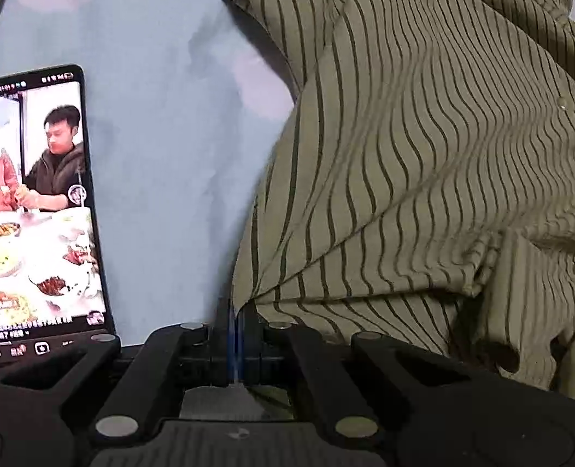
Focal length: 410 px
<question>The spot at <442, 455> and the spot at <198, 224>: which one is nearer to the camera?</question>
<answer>the spot at <442, 455></answer>
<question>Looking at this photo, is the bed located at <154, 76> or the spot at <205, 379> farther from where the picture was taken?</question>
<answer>the bed located at <154, 76></answer>
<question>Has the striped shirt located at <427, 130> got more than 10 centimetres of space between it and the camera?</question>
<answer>yes</answer>
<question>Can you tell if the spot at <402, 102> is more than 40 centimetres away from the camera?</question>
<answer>no</answer>
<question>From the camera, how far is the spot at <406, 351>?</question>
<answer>9.1 centimetres</answer>
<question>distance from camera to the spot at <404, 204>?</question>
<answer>20.8 centimetres</answer>
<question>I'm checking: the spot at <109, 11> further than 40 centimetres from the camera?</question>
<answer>no</answer>
